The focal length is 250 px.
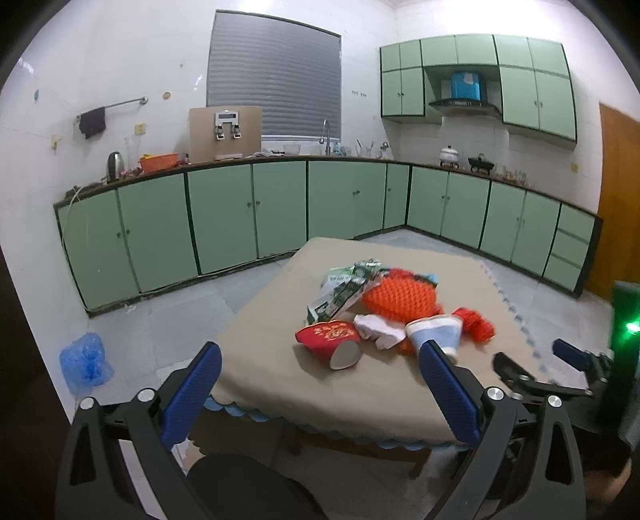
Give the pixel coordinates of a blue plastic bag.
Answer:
[85, 362]

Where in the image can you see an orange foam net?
(398, 295)

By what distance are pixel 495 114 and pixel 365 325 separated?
2.724 m

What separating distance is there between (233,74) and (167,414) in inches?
91.91

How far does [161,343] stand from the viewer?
996 millimetres

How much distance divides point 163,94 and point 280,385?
2.149 meters

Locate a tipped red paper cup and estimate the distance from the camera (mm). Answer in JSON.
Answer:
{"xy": [331, 340], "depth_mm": 308}

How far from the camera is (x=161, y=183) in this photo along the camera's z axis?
114.4 cm

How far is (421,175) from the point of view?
7.630 feet

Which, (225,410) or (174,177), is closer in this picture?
(225,410)

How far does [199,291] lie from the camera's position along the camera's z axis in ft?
4.719

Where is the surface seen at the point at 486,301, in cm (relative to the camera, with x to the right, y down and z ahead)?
(37.1, 6.5, 45.6)

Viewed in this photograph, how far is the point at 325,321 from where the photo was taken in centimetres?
37.1

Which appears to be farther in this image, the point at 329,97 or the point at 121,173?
the point at 329,97

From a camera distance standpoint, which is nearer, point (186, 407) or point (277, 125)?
point (186, 407)

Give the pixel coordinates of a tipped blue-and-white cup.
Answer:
(435, 335)

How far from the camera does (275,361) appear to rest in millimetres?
326

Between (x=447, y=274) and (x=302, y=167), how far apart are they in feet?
4.655

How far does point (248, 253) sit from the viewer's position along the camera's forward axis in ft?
5.551

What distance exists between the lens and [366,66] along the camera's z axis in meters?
2.132

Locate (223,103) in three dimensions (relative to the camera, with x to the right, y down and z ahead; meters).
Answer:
(-0.809, -1.401, 1.555)

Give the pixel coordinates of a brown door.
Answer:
(619, 199)

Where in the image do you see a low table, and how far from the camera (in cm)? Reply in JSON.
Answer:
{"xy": [339, 391], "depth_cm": 28.2}
